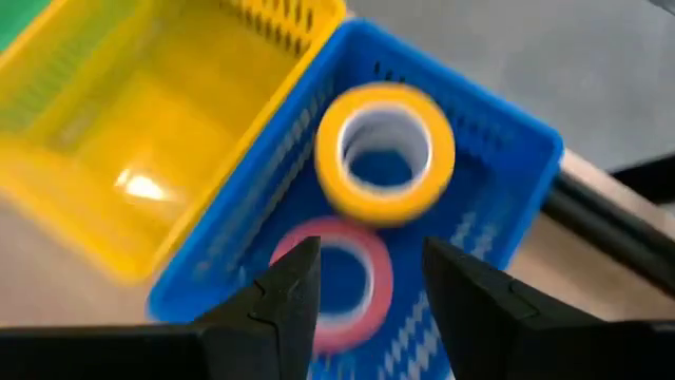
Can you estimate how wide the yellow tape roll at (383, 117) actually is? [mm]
59

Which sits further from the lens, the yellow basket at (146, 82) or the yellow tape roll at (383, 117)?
yellow basket

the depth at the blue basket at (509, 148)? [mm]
165

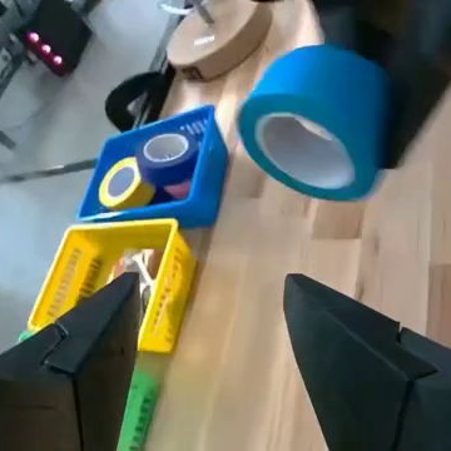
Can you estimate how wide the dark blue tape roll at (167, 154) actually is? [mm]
57

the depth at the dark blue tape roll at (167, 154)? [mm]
402

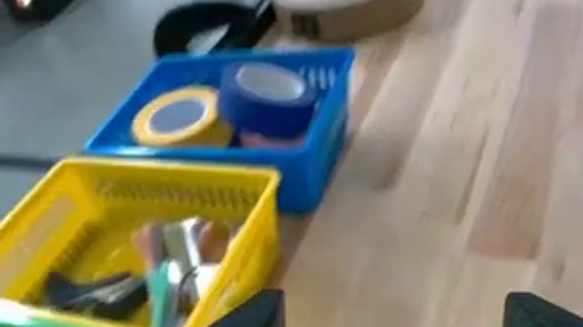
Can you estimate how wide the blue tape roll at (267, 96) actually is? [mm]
58

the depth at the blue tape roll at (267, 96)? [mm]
380

